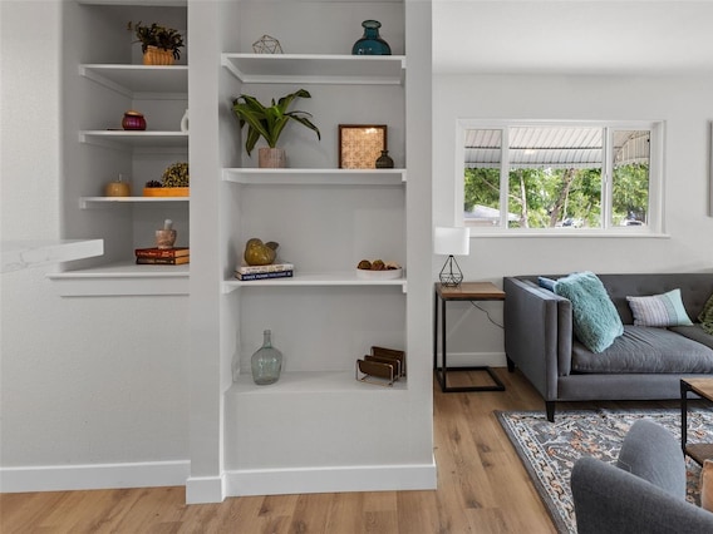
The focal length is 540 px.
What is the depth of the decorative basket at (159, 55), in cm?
251.4
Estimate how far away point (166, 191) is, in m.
2.553
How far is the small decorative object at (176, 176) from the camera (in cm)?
260.7
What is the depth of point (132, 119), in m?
2.545
